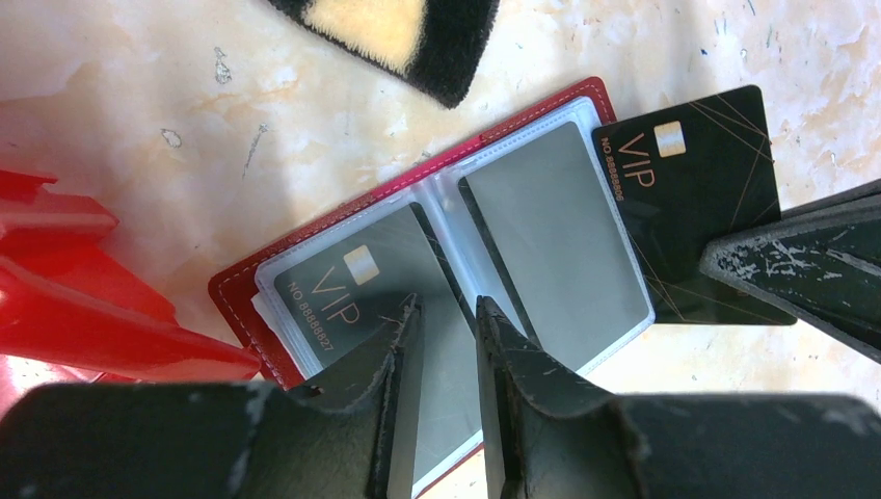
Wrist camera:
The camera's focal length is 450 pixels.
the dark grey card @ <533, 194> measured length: 3.4 in.
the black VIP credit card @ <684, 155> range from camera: 6.1 in.
